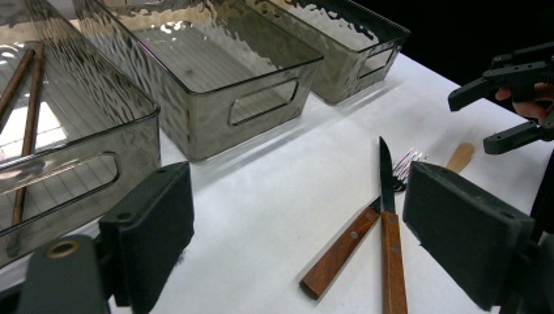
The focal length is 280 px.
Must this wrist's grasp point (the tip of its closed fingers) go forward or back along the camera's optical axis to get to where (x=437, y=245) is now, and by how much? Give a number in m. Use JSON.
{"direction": "back", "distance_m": 0.030}

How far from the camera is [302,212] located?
9.64 inches

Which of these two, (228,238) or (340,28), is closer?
(228,238)

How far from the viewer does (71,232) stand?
0.190 meters

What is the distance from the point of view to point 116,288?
2.62 inches

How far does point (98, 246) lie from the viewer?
65 millimetres

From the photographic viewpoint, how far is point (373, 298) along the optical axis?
8.11 inches

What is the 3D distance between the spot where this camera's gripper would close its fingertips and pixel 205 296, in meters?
0.122

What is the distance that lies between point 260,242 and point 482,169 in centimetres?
29.9

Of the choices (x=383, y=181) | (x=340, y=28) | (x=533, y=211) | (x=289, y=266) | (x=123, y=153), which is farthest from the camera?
(x=340, y=28)

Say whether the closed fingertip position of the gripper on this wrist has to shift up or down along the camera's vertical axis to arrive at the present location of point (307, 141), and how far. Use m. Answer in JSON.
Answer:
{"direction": "up", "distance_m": 0.024}

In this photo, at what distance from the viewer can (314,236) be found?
9.11 inches

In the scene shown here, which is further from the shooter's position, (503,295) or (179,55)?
(179,55)

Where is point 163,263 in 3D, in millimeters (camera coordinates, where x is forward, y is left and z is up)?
(76, 30, -29)

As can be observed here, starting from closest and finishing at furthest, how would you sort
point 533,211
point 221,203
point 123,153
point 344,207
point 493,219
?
point 493,219, point 123,153, point 221,203, point 344,207, point 533,211

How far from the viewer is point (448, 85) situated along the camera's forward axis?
492 mm

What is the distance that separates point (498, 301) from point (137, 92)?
0.689 feet

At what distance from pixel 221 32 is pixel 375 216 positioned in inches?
12.23

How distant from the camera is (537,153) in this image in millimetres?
402

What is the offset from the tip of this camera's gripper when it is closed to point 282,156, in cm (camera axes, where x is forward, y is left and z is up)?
(17.3, 0.4, 0.9)

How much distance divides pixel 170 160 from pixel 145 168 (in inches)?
1.92

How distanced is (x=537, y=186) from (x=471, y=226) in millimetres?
390

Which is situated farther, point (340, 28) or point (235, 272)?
point (340, 28)

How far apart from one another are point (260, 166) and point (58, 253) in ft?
0.701

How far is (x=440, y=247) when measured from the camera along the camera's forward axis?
82mm

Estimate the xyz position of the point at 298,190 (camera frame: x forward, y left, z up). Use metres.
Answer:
(0.260, -0.020, -0.030)

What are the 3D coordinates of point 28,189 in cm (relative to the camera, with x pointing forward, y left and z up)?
(20.3, 17.9, -2.3)
